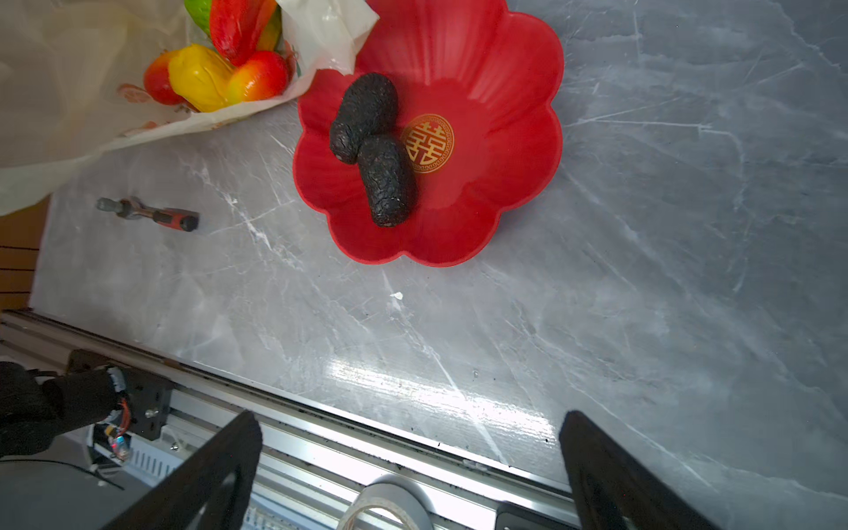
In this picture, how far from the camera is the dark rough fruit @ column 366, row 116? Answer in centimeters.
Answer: I'd estimate 28.0 cm.
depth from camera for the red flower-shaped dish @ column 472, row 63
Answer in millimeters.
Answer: I'd estimate 295 mm.
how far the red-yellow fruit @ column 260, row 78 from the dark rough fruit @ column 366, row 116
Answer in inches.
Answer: Around 5.9 in, point to point.
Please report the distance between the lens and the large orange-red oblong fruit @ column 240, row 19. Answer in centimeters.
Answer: 30.5 cm from the camera.
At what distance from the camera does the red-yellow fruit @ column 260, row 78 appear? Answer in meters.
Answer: That's 0.331 m.
